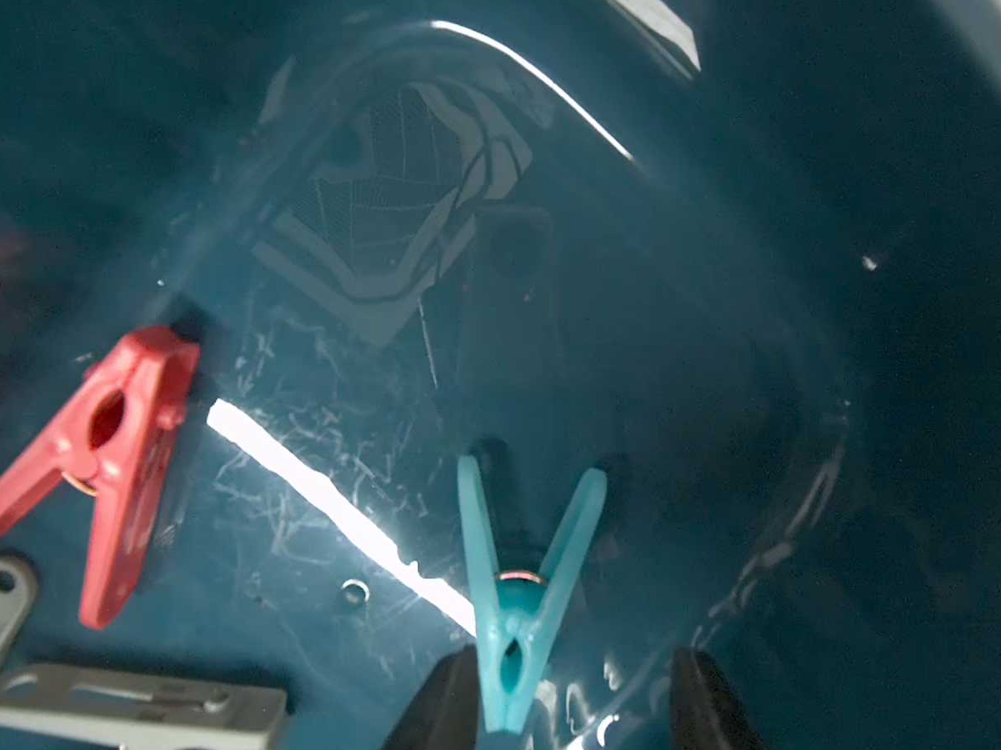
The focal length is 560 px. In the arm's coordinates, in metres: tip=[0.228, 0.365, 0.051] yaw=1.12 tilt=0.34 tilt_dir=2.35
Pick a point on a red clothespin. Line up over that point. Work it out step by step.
Red clothespin: at (104, 446)
Where the gripper would land: (571, 605)
Gap right in the picture ≈ -0.088 m
Gap up in the picture ≈ 0.034 m
Picture right, in the arm's axes = (cos(yaw), sin(yaw)) = (cos(1.12), sin(1.12)) = (0.436, 0.900)
Picture up, in the arm's axes = (-sin(yaw), cos(yaw)) = (-0.900, 0.436)
Move = gap right × picture right + gap up × picture up = -0.088 × (0.436, 0.900) + 0.034 × (-0.900, 0.436) = (-0.069, -0.064) m
Target = tip + move = (0.228, 0.365) + (-0.069, -0.064) = (0.159, 0.301) m
Distance to move = √((-0.069)² + (-0.064)²) = 0.094 m
Already lined up (within 0.02 m)? 0.094 ≥ 0.02, so no
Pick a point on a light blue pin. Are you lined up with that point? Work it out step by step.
Light blue pin: at (521, 602)
Where the gripper would land: (571, 605)
Gap right in the picture ≈ -0.011 m
Gap up in the picture ≈ 0.001 m
Picture right, in the arm's axes = (cos(yaw), sin(yaw)) = (cos(1.12), sin(1.12)) = (0.436, 0.900)
Picture up, in the arm's axes = (-sin(yaw), cos(yaw)) = (-0.900, 0.436)
Move = gap right × picture right + gap up × picture up = -0.011 × (0.436, 0.900) + 0.001 × (-0.900, 0.436) = (-0.006, -0.009) m
Target = tip + move = (0.228, 0.365) + (-0.006, -0.009) = (0.222, 0.356) m
Distance to move = √((-0.006)² + (-0.009)²) = 0.011 m
Lined up (within 0.02 m)? 0.011 < 0.02, so yes
